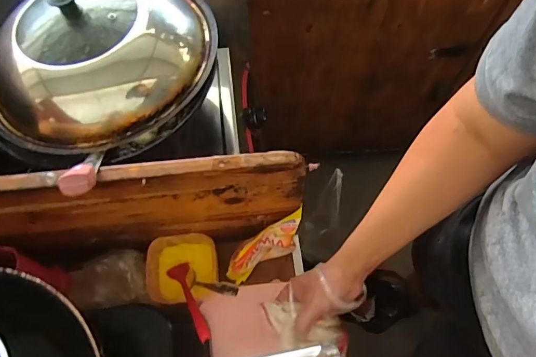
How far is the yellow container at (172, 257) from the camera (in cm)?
59.1
